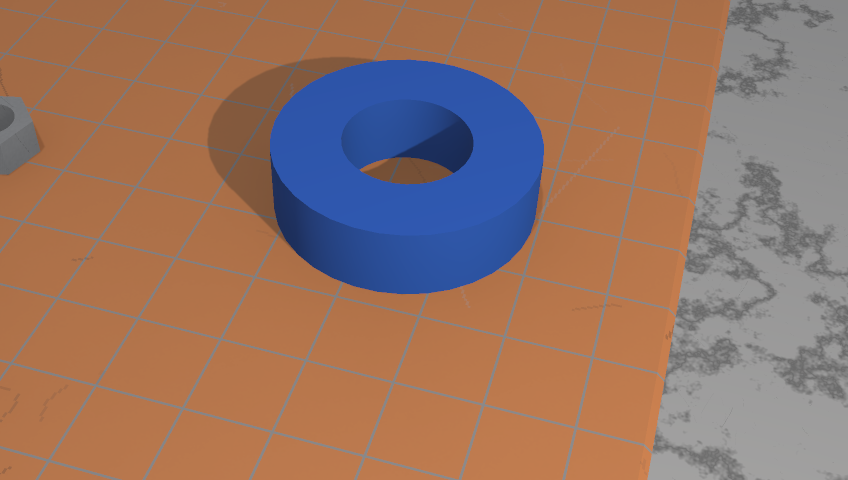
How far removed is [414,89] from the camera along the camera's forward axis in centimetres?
29.3

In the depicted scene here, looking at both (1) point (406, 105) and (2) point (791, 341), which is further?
(2) point (791, 341)

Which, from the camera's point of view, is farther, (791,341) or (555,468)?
(791,341)

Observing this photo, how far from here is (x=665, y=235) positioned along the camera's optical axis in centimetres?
28.5

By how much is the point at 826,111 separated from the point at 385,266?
5.098 feet

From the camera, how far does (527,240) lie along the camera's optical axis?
0.282 meters

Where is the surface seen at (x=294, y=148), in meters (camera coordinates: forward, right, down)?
(0.274, -0.031, -0.022)

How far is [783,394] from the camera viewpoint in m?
1.304

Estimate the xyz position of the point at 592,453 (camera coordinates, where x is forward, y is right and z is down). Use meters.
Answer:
(0.238, 0.035, 0.044)

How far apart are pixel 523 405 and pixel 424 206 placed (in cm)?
5.0

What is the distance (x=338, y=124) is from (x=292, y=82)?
4.9 cm

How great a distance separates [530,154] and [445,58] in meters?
0.070

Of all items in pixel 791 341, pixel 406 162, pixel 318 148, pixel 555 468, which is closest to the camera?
pixel 555 468

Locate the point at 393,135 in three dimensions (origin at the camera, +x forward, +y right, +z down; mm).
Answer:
(297, -8, -27)

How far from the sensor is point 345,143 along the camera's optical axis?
28.5cm

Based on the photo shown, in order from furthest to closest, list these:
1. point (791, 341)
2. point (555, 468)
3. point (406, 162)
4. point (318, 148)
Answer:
1. point (791, 341)
2. point (406, 162)
3. point (318, 148)
4. point (555, 468)

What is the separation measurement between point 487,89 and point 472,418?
92mm

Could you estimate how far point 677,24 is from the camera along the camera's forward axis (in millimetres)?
352

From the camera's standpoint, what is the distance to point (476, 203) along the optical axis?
26.3 cm

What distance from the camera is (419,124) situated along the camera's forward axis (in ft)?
0.967

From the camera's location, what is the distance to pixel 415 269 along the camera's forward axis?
10.33 inches

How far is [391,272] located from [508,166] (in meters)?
0.038

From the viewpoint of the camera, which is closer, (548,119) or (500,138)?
(500,138)
